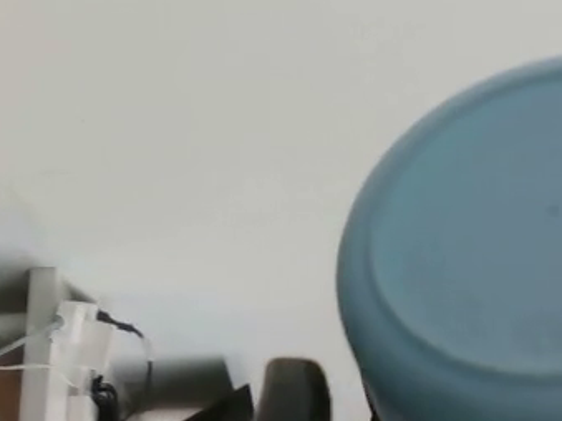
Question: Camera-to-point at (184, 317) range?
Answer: about 45.5 inches

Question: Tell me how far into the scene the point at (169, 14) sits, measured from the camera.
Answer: about 29.8 inches

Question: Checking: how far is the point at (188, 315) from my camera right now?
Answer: about 45.4 inches

